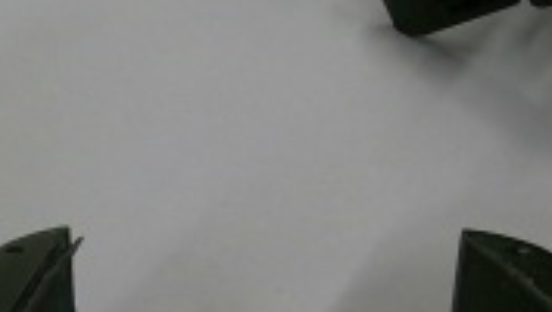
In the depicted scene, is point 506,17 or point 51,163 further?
point 506,17

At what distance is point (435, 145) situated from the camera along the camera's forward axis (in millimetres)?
217

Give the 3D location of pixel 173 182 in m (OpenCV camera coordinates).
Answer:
(-0.028, 0.007, 0.181)

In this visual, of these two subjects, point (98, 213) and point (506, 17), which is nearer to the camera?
point (98, 213)

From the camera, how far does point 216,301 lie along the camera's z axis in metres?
0.17

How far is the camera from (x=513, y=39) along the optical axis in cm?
25.7

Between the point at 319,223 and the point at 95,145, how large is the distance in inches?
2.54

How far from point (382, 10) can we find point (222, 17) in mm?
58

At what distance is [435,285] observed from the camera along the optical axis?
0.19 m

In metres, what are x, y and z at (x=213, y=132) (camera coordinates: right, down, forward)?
(-0.018, -0.006, 0.194)

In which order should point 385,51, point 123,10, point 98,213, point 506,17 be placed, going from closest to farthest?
1. point 98,213
2. point 123,10
3. point 385,51
4. point 506,17

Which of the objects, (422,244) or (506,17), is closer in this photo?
(422,244)

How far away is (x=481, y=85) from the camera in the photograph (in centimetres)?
23.8

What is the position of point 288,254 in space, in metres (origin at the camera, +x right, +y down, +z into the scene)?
(0.003, 0.026, 0.179)

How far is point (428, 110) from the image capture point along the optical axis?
0.22 metres

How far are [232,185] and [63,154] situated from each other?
0.150 ft

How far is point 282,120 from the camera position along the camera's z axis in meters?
0.20

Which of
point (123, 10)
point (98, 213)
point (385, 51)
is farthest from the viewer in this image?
point (385, 51)

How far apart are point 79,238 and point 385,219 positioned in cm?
8.5

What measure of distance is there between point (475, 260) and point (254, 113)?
0.12 meters

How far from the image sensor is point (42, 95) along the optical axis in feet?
0.60

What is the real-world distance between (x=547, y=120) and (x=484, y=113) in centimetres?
2.4

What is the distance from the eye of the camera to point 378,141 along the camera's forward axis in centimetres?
21.0
